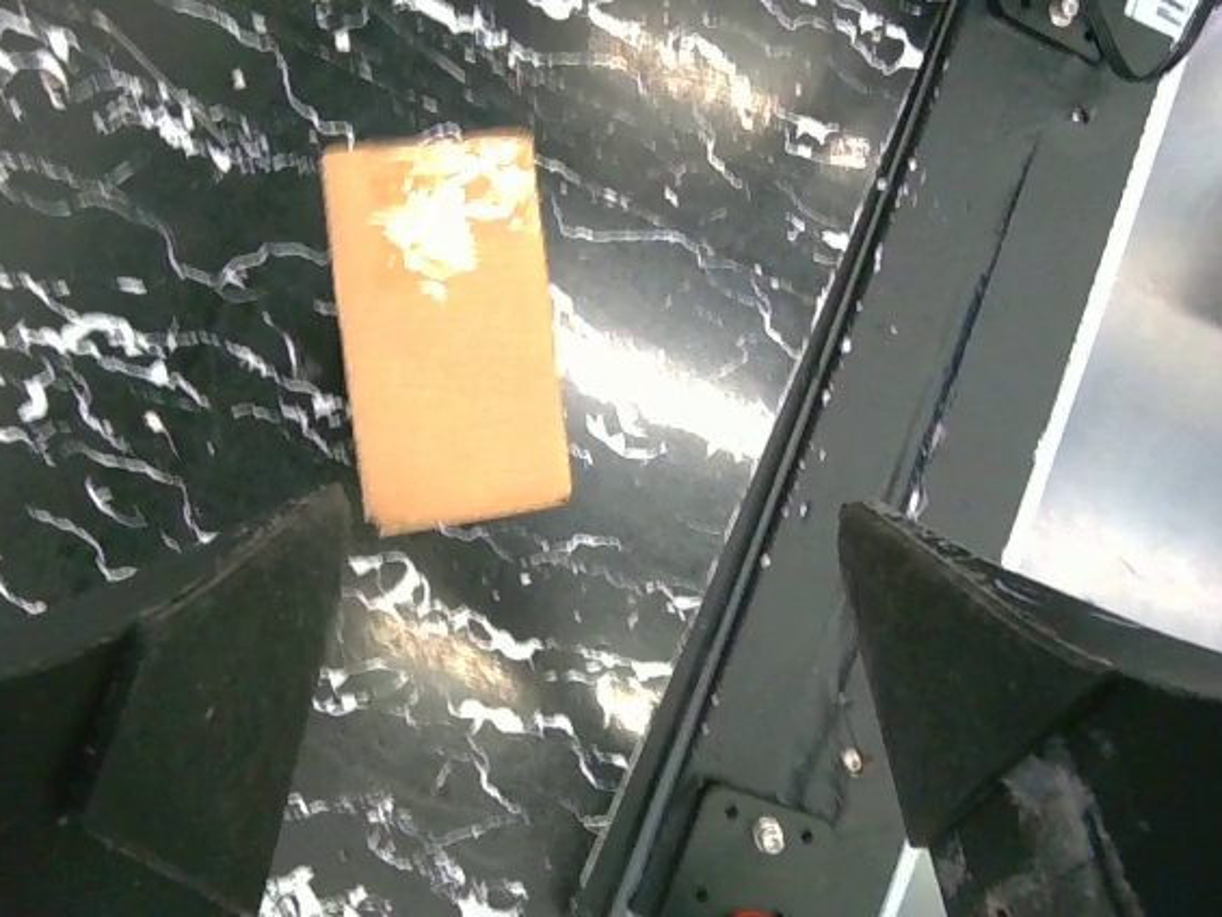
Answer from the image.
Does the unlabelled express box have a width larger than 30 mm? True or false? true
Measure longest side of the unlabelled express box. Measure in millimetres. 94 mm
